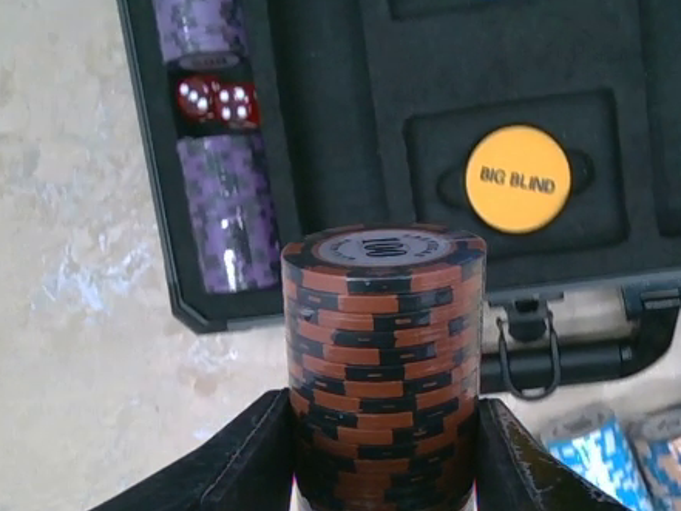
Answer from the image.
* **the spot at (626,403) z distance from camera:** 0.33m.
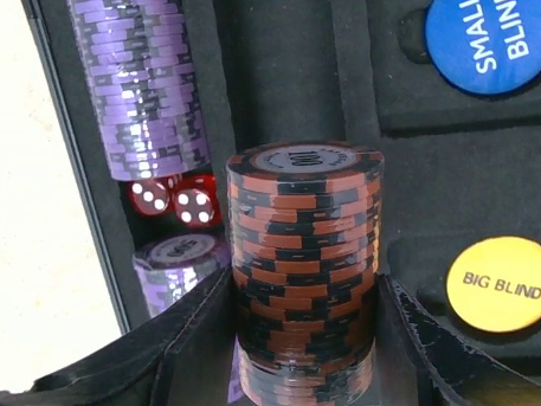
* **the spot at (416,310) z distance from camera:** 0.11m.
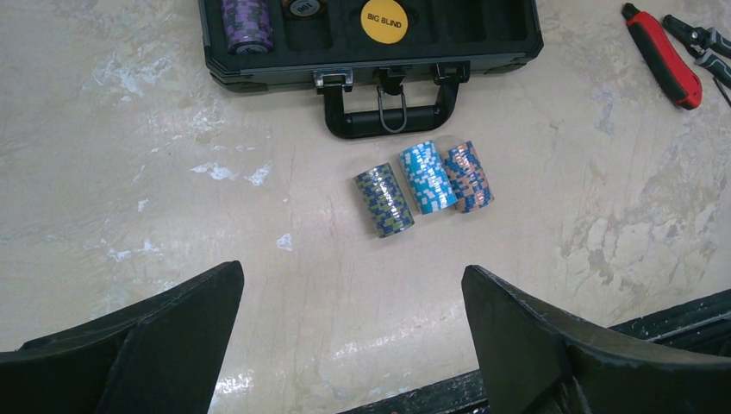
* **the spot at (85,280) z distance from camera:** 0.33m.
